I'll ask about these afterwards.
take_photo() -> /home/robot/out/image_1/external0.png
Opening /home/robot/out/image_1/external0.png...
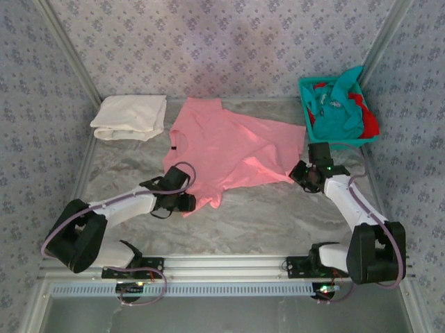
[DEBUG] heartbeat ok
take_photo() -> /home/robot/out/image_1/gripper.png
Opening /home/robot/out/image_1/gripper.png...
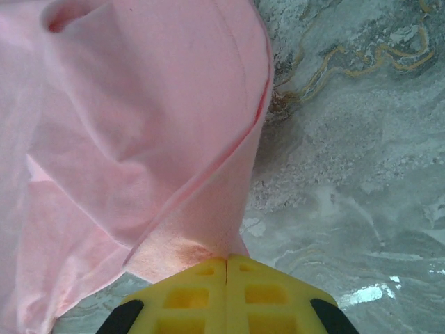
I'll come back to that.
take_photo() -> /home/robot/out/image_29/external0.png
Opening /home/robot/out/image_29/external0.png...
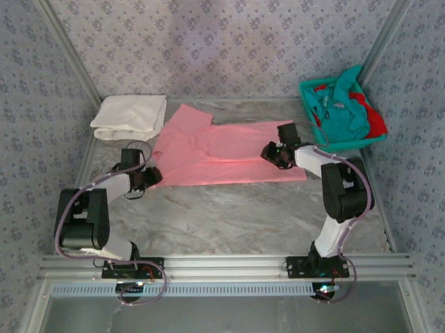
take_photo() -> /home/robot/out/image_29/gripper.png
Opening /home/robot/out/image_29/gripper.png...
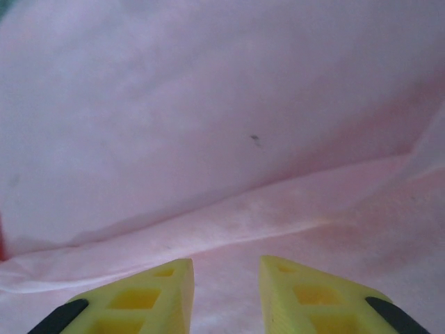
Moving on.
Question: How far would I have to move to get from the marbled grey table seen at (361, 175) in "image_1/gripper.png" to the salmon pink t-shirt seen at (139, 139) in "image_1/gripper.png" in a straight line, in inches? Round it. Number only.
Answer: 6

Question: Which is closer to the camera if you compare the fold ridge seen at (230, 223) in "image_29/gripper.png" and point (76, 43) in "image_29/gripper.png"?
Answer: fold ridge seen at (230, 223) in "image_29/gripper.png"

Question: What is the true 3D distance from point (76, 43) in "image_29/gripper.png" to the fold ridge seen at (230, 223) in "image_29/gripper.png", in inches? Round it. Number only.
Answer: 6

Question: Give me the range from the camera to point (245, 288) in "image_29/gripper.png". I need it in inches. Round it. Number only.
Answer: 5

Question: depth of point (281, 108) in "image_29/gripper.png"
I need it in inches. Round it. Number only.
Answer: 5

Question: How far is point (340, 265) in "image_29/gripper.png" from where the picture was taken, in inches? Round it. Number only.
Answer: 4

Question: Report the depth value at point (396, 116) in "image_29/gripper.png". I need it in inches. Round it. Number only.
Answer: 4

